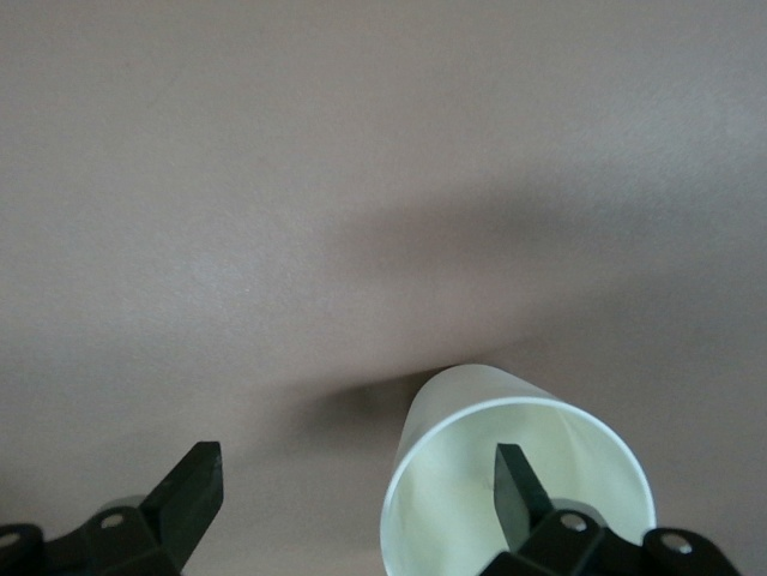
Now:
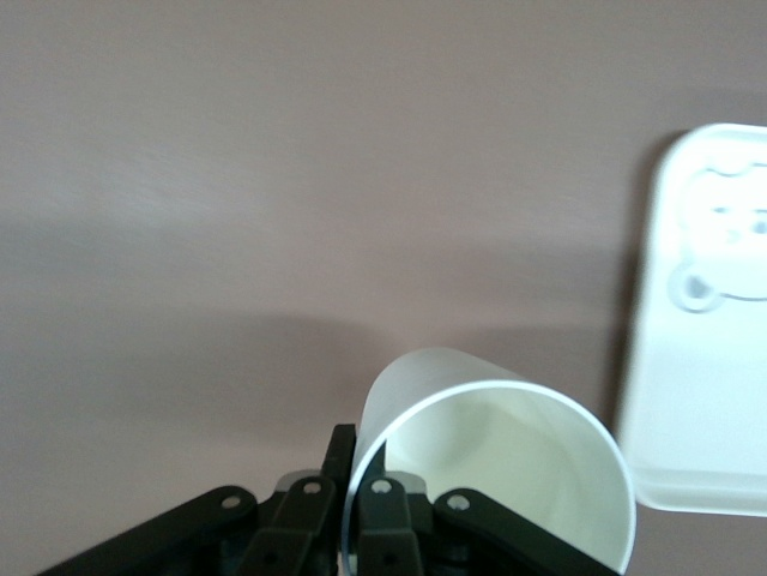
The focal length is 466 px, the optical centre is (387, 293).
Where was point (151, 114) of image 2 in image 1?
[551, 23]
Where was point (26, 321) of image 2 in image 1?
[467, 332]
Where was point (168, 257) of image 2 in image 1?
[618, 194]
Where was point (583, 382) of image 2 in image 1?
out of view
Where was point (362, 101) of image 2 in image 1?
out of view
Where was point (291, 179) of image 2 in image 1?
[747, 40]
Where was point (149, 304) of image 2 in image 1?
[609, 260]
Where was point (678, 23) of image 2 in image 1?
out of view
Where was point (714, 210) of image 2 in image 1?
out of view
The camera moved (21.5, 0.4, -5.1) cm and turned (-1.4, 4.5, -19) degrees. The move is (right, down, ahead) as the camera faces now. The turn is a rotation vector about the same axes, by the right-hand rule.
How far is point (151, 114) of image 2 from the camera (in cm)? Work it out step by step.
Match in image 1: (551, 23)
Lens distortion: small
With the camera's turn undone = (551, 23) rotated by (1.4, -4.5, 19) degrees = (592, 78)
Parallax in x = 592 - 151 = 441 px
Pixels from centre = 592 - 387 = 205 px
Depth = (focal length · move right - pixels from centre · move ahead) / parallax = (466 · 21.5 - 205 · (-5.1)) / 441 = (10019 - (-1045.5)) / 441 = 11064.5 / 441 = 25.1 cm
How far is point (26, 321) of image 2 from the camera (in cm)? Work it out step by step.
Match in image 1: (467, 332)
Lens distortion: small
With the camera's turn undone = (467, 332) rotated by (1.4, -4.5, 19) degrees = (415, 338)
Parallax in x = 415 - 26 = 389 px
Pixels from centre = 415 - 387 = 28 px
Depth = (focal length · move right - pixels from centre · move ahead) / parallax = (466 · 21.5 - 28 · (-5.1)) / 389 = (10019 - (-142.8)) / 389 = 10161.8 / 389 = 26.1 cm
